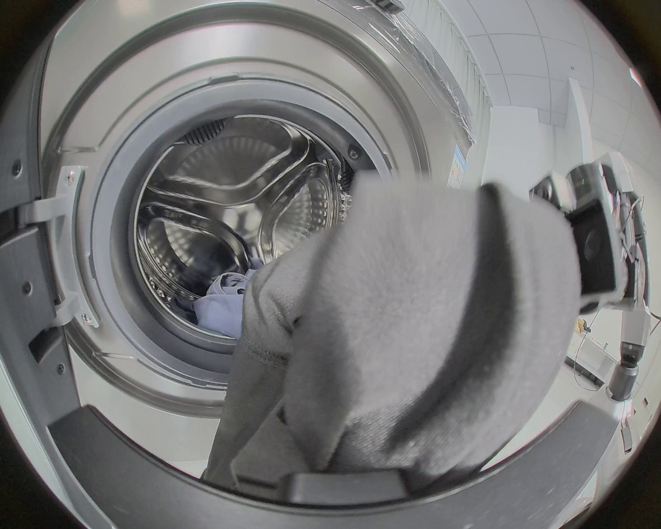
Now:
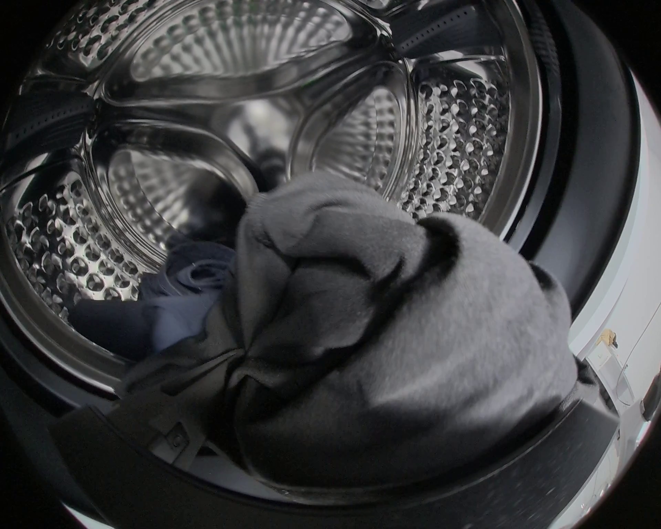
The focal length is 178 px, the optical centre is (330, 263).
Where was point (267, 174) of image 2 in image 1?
[249, 241]
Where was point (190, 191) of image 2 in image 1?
[204, 248]
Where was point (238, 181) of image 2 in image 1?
[231, 244]
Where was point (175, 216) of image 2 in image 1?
[193, 262]
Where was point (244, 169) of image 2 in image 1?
[234, 238]
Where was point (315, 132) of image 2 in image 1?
[274, 216]
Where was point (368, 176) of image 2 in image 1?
[310, 234]
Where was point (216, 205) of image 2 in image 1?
[220, 256]
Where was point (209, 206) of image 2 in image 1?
[215, 257]
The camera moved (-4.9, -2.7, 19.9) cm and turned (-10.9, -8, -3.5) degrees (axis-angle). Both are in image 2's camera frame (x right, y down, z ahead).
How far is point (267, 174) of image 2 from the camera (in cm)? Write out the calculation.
Match in image 1: (249, 241)
Lens distortion: too large to triangulate
Depth by eye ≈ 20.3 cm
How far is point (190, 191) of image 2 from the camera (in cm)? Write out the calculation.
Match in image 1: (204, 248)
Lens distortion: too large to triangulate
Depth by eye ≈ 19.6 cm
